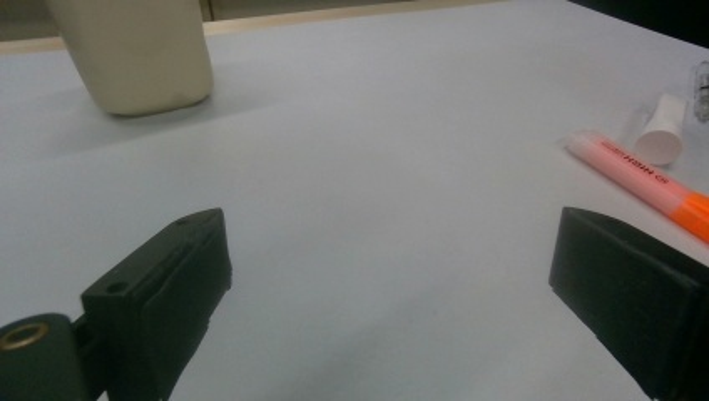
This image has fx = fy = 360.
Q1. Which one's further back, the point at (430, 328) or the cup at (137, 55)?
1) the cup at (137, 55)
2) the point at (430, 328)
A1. 1

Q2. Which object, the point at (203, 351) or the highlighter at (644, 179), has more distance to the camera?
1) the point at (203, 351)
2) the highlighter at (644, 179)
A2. 2

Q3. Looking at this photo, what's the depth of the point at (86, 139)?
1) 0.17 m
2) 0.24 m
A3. 2

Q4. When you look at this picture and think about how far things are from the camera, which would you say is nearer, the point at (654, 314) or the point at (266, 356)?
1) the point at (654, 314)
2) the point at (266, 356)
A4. 1

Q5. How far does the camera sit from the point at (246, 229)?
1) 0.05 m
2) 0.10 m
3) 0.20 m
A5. 3

